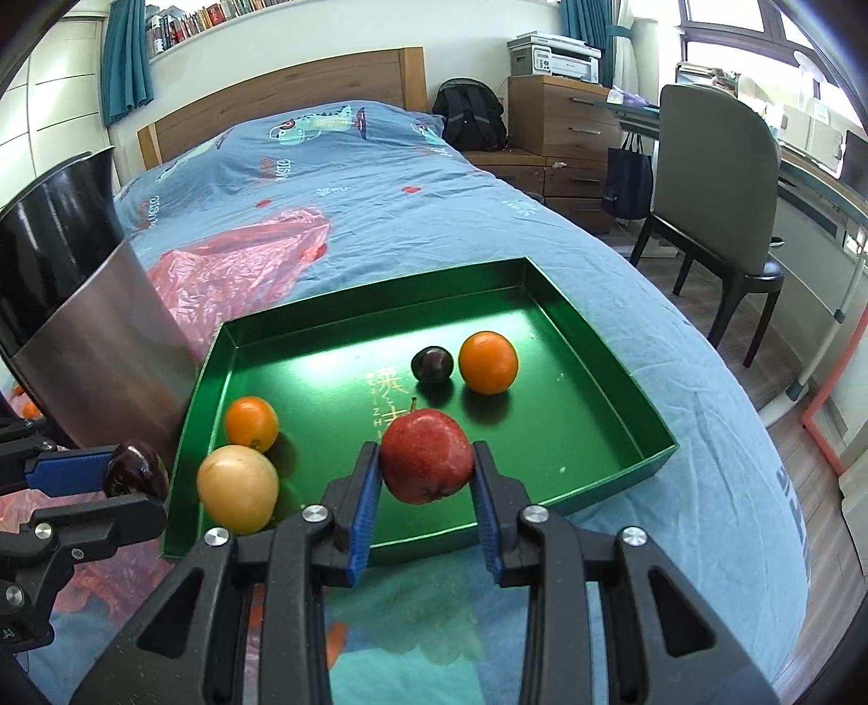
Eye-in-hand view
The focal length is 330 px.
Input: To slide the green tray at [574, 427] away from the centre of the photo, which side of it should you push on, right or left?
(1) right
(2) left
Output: (2)
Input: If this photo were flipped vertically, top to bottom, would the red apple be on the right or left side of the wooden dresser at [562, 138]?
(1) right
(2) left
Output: (2)
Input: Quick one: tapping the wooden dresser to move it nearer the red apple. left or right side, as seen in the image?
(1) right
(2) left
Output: (1)
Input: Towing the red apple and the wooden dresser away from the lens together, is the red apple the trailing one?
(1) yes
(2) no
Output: (1)
